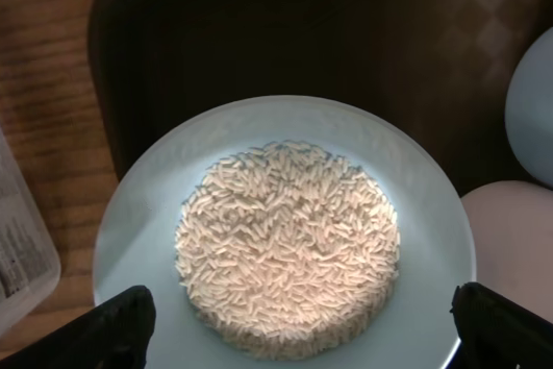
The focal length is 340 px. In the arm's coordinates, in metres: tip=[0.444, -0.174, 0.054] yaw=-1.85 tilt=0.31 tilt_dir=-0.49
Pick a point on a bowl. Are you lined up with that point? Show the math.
Bowl: pixel (408, 339)
Where the gripper would land: (296, 253)
Offset right in the image ≈ 0.042 m
Offset up in the image ≈ -0.029 m
Image right, in the arm's axes = (cos(yaw), sin(yaw)) = (cos(-1.85), sin(-1.85)) = (-0.276, -0.961)
Image up, in the arm's axes = (-sin(yaw), cos(yaw)) = (0.961, -0.276)
Move = offset right × image right + offset up × image up = 0.042 × (-0.276, -0.961) + (-0.029) × (0.961, -0.276) = (-0.039, -0.032) m
Goal = tip + move = (0.444, -0.174) + (-0.039, -0.032) = (0.405, -0.206) m
Length of the move = √((-0.039)² + (-0.032)²) = 0.050 m
Lined up (within 0.02 m)? 0.050 ≥ 0.02, so no
